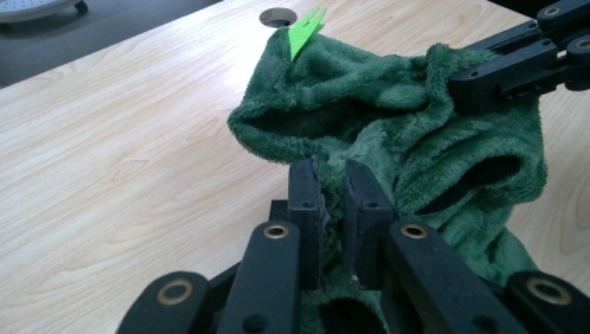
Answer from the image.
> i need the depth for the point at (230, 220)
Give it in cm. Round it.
23 centimetres.
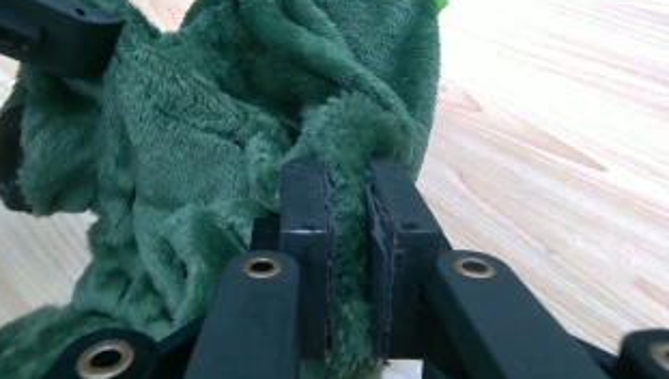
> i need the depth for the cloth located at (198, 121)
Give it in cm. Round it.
12 centimetres.
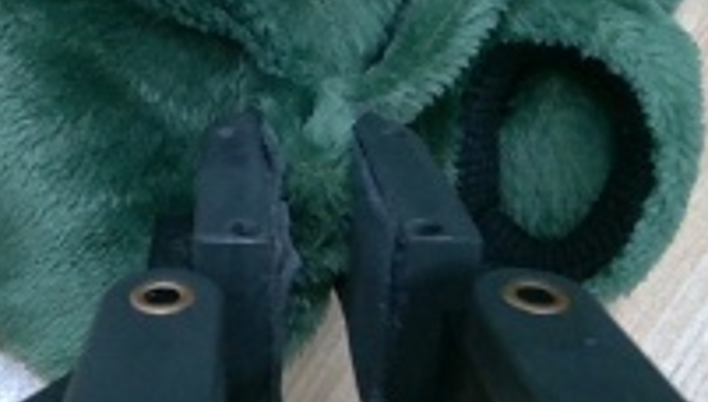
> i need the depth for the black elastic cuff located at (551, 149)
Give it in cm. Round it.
11 centimetres.
